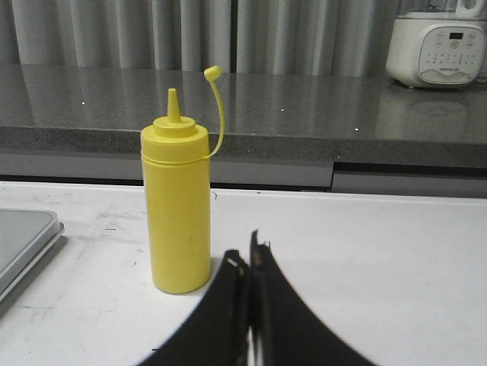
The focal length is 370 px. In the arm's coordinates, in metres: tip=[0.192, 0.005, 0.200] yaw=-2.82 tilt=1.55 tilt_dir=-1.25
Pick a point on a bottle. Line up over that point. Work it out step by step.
Bottle: at (179, 214)
Spot straight below the gripper: below the picture
Gap right in the picture ~ -0.061 m
Gap up in the picture ~ 0.208 m
Picture right, in the arm's axes = (cos(yaw), sin(yaw)) = (cos(-2.82), sin(-2.82)) = (-0.949, -0.316)
Picture up, in the arm's axes = (-sin(yaw), cos(yaw)) = (0.316, -0.949)
Move = gap right * picture right + gap up * picture up = -0.061 * (-0.949, -0.316) + 0.208 * (0.316, -0.949) = (0.124, -0.178) m
New position = tip + move = (0.192, 0.005) + (0.124, -0.178) = (0.316, -0.173) m
Distance to move = sqrt(0.124**2 + (-0.178)**2) = 0.217 m
Lined up before moving (within 0.02 m)? 0.217 >= 0.02, so no
